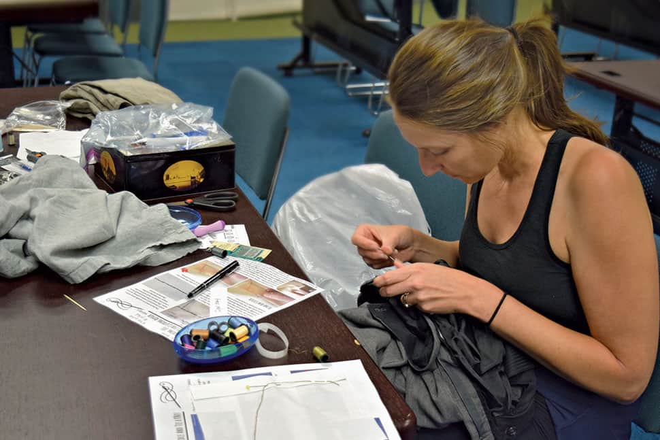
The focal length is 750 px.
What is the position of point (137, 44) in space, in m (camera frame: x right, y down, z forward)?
(-1.67, -1.52, 6.48)

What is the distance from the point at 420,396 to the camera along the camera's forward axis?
1.25 meters

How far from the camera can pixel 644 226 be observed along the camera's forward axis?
1.16m

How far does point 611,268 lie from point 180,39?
6.16 metres

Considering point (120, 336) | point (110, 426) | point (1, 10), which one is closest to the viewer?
point (110, 426)

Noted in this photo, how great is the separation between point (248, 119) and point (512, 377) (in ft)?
4.46

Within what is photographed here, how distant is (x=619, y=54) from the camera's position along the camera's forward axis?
21.2 feet

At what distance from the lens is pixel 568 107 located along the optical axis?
1355mm

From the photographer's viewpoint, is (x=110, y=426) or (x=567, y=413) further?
(x=567, y=413)

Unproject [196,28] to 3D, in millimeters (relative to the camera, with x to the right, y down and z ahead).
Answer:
(-1291, -1862, 7242)

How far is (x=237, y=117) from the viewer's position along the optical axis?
2459 mm

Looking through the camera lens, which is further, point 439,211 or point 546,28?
point 439,211

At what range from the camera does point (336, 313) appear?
4.25ft

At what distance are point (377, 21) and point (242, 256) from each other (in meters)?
3.67

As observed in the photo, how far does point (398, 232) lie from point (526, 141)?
373 mm

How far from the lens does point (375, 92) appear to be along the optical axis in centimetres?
525

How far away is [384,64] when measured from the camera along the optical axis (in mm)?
4625

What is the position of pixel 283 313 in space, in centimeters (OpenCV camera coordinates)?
(-8, 16, 125)

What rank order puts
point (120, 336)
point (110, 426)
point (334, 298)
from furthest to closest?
point (334, 298)
point (120, 336)
point (110, 426)

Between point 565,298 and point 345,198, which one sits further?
point 345,198

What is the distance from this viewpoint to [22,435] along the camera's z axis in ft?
3.11

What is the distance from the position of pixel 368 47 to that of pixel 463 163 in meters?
3.65

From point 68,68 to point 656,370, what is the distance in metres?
3.17
